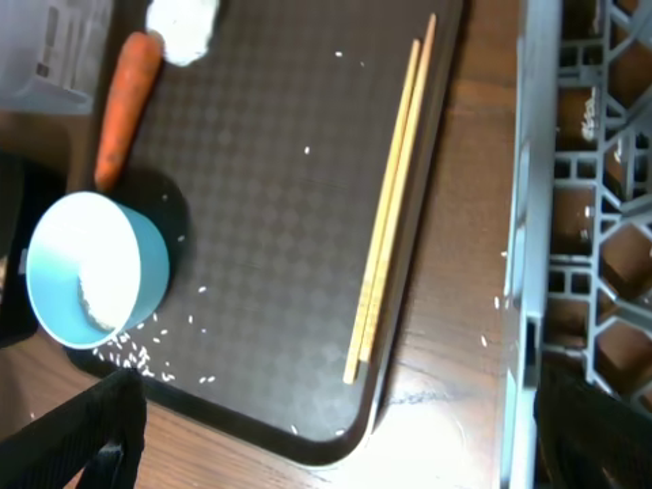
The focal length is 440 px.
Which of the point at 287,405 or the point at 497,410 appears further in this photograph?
the point at 287,405

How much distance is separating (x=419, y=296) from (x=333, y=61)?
0.181 metres

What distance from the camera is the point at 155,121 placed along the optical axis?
0.381 meters

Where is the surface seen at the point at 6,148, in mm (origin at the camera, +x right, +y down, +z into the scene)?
(-323, -97, 455)

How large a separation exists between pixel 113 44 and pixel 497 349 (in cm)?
40.5

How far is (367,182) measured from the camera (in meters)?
0.309

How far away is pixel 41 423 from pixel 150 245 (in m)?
0.289

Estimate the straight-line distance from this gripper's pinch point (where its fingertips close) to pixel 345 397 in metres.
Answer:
0.227

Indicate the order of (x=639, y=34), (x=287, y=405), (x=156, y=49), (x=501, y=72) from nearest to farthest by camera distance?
(x=639, y=34), (x=501, y=72), (x=287, y=405), (x=156, y=49)

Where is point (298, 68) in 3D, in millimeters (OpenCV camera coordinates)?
(-21, -133, 332)

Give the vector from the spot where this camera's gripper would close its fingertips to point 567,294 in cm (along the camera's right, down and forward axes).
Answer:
(13.5, -0.6, 15.2)

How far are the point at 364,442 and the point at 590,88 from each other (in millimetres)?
266

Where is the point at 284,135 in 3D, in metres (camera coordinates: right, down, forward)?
(-0.031, -0.083, 0.335)

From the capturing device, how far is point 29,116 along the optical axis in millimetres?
443

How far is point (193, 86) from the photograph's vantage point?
0.368 m

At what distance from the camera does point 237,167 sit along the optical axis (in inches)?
13.75

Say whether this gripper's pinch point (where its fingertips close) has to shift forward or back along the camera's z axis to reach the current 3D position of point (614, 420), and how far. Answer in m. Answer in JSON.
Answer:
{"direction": "back", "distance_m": 0.027}

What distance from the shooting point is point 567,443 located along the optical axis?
0.270 ft

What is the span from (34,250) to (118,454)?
0.345 m

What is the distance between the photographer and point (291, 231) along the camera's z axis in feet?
1.083

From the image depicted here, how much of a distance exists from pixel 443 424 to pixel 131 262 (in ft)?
0.905

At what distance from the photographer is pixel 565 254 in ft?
0.849

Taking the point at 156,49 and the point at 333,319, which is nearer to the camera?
the point at 333,319

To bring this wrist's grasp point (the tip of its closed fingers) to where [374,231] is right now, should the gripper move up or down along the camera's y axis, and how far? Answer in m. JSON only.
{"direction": "up", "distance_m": 0.043}

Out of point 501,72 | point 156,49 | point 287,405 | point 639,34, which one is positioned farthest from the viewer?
point 156,49

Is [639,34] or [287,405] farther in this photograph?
[287,405]

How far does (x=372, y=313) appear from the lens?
0.990 feet
